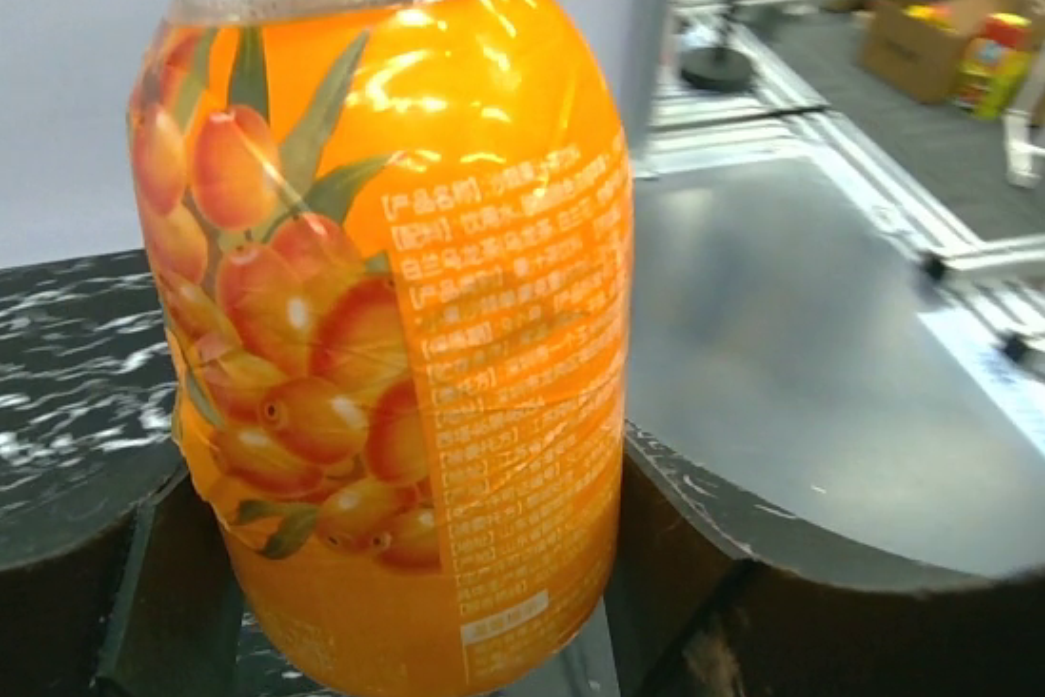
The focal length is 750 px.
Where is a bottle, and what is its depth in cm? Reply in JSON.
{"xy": [381, 151], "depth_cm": 6.9}
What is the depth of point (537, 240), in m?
0.076
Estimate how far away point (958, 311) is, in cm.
70.4
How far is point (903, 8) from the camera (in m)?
2.608
